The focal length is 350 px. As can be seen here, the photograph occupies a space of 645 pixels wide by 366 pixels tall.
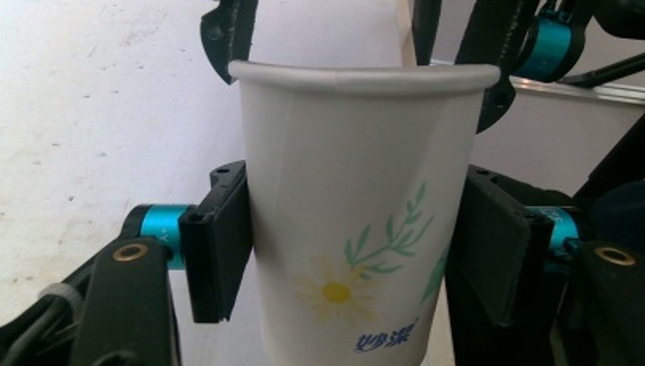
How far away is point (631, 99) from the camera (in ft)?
3.569

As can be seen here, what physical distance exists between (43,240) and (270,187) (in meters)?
0.179

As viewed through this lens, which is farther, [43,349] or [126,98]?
[126,98]

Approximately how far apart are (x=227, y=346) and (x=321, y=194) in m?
0.126

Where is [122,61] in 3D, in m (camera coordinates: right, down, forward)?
(-0.151, -0.091, 0.257)

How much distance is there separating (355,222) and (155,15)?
301mm

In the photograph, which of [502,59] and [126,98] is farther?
[126,98]

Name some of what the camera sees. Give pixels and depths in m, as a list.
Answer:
- cup (339,151): 0.064 m

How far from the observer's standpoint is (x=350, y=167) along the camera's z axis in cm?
6.5

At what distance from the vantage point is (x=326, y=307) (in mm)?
82

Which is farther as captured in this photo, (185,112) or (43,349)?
(185,112)

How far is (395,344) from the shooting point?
0.088 metres

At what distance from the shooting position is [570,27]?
95 millimetres

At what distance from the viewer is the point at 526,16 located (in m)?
0.089

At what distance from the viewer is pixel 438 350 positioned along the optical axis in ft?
0.539

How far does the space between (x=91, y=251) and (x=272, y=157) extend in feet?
0.534

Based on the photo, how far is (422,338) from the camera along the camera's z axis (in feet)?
0.313

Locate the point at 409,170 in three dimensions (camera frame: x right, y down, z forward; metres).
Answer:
(0.017, -0.002, 0.067)
